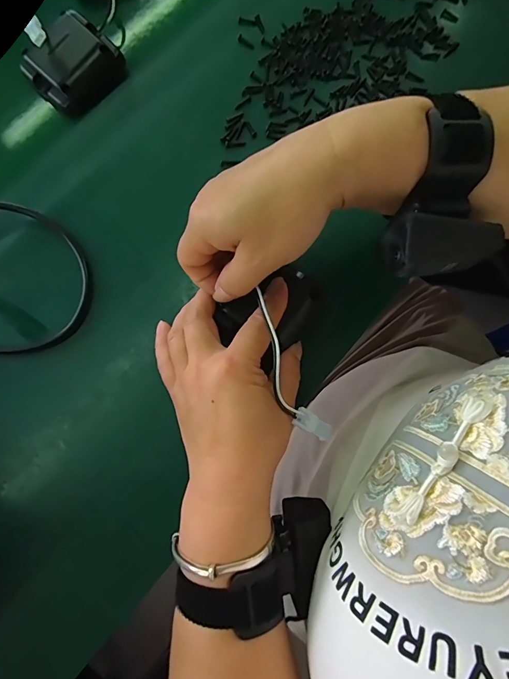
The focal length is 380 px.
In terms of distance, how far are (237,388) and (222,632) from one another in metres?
0.129

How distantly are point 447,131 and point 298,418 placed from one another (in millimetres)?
176

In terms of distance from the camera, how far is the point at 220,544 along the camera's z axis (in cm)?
21.0

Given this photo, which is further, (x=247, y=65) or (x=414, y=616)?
(x=247, y=65)

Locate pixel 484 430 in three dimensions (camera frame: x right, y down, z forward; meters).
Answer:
(0.123, 0.049, 0.201)

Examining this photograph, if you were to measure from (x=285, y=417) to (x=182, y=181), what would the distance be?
208 mm

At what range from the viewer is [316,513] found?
0.822ft

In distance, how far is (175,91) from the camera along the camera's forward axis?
33.3 centimetres

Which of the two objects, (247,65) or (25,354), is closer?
(25,354)

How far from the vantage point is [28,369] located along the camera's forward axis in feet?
0.903

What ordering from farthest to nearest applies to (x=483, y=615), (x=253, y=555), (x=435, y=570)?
(x=253, y=555) → (x=435, y=570) → (x=483, y=615)

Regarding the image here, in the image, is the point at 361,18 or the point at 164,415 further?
the point at 361,18

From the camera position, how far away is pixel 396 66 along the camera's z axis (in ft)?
1.099

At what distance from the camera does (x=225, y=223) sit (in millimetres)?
201

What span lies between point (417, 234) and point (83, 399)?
246mm

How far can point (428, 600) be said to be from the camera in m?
0.168

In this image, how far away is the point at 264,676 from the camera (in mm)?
205

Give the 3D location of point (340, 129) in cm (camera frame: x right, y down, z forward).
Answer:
(4.3, -10.4, 18.8)

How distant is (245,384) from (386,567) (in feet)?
0.384

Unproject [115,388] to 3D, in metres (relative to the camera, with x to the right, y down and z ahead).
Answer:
(-0.103, 0.037, 0.281)

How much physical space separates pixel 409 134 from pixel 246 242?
0.313 feet

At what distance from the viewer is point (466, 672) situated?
5.66 inches

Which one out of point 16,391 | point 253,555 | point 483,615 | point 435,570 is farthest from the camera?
point 16,391
